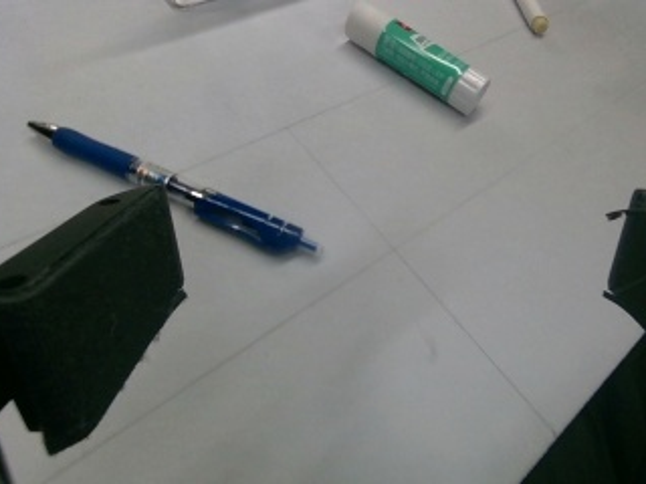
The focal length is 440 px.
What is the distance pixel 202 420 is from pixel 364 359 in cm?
6.6

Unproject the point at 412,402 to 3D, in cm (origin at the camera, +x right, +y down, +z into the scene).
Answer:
(3.7, 6.6, 17.7)

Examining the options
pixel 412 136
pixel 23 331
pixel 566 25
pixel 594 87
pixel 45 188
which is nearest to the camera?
pixel 23 331

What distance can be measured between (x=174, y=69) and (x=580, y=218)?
0.247 meters

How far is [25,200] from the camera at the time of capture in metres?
0.206

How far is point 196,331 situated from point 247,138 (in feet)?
0.354

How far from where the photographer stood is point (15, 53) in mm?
250

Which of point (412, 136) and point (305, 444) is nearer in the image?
point (305, 444)

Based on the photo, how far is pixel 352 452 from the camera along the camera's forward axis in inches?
6.54

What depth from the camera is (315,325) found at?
7.47 inches

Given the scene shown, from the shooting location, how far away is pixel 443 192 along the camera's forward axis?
0.771 ft

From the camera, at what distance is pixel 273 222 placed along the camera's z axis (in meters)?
0.204

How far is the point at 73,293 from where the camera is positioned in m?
0.064

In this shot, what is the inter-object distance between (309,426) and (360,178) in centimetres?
12.6

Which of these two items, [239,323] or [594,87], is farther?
[594,87]

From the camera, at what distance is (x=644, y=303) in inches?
2.87

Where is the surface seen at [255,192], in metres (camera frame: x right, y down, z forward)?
(-0.033, -0.025, 0.222)

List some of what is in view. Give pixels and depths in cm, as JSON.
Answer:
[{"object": "glue stick", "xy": [418, 57], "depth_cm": 26.0}, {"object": "pen", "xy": [176, 186], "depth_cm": 21.0}]
